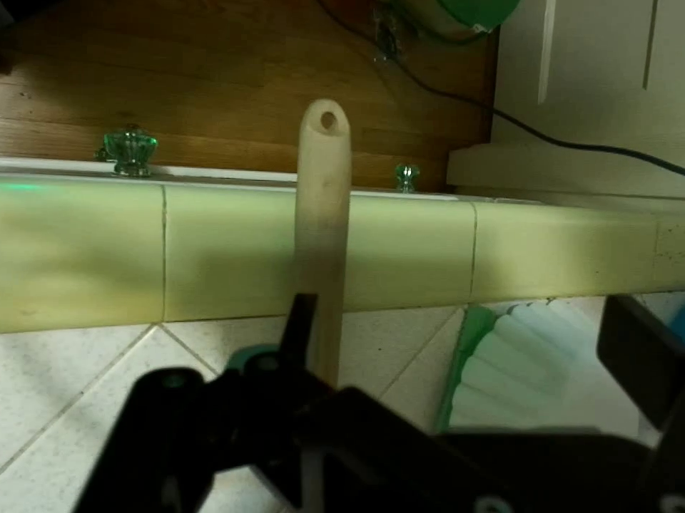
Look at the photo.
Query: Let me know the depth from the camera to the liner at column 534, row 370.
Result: Maybe 262 millimeters.
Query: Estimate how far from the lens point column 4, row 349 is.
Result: Its depth is about 184 millimeters.
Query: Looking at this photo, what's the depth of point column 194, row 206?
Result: Its depth is about 202 millimeters.
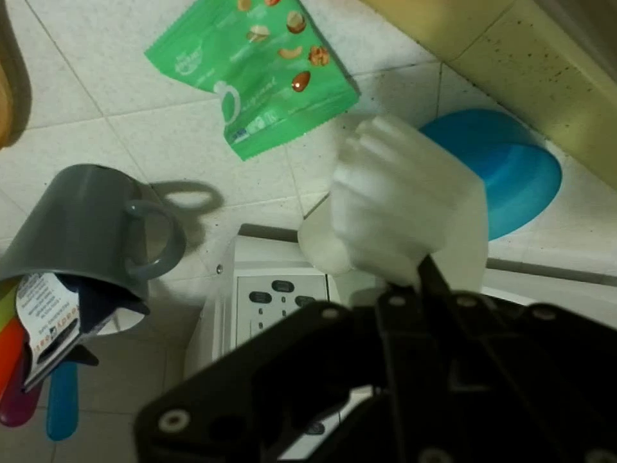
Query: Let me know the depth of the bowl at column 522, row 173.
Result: Maybe 314 millimeters.
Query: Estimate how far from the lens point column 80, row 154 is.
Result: Its depth is about 328 millimeters.
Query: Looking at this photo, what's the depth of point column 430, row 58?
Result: Its depth is about 282 millimeters.
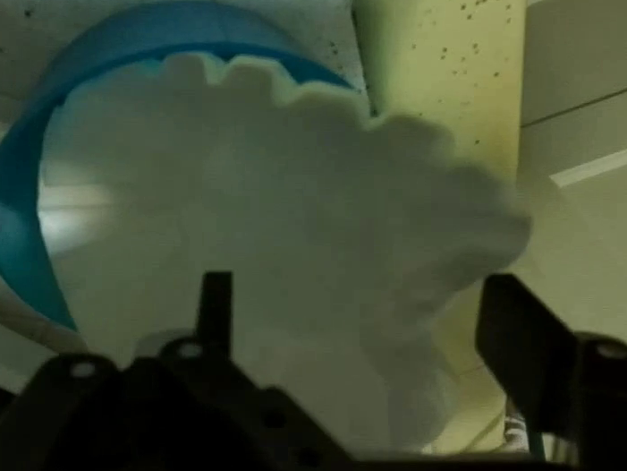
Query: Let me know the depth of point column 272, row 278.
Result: Maybe 176 millimeters.
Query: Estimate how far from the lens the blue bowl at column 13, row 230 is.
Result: Its depth is about 174 millimeters.
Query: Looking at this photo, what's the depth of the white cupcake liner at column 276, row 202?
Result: Its depth is about 175 millimeters.
